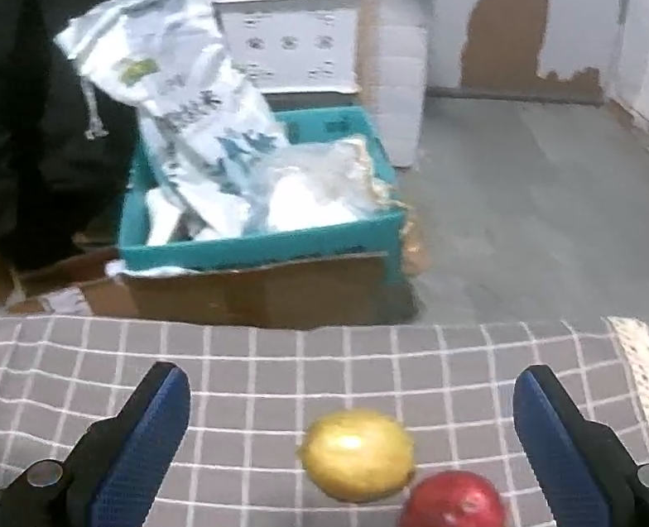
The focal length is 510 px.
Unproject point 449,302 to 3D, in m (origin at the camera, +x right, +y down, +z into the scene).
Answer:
(0.243, 0.077, 0.973)

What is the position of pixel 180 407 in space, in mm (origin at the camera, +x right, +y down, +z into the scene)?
(-32, 32, 107)

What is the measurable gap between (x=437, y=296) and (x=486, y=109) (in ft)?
2.922

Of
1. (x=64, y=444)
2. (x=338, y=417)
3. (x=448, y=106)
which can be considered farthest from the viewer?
(x=448, y=106)

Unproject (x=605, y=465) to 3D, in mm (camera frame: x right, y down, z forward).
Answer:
(47, 35, 72)

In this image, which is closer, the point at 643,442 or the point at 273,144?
the point at 643,442

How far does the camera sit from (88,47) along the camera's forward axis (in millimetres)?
508

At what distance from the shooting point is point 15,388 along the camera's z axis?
1.278 feet

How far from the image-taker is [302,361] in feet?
1.389

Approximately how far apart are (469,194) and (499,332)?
872mm

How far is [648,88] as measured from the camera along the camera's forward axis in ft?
4.637

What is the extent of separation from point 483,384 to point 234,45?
1.991ft

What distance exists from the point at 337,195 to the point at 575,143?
3.762 feet

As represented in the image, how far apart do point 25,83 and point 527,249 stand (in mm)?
1025

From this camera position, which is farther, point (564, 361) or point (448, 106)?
point (448, 106)

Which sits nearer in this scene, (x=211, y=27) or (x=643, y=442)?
(x=643, y=442)

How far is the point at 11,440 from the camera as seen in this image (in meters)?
0.351

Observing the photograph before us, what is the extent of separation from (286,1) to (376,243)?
0.387 meters

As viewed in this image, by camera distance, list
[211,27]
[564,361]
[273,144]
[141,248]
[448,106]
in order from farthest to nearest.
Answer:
[448,106]
[273,144]
[211,27]
[141,248]
[564,361]

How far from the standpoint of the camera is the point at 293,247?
0.596m

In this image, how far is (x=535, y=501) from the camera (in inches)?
13.07

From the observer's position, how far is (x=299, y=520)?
0.342 metres

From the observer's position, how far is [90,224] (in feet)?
3.173
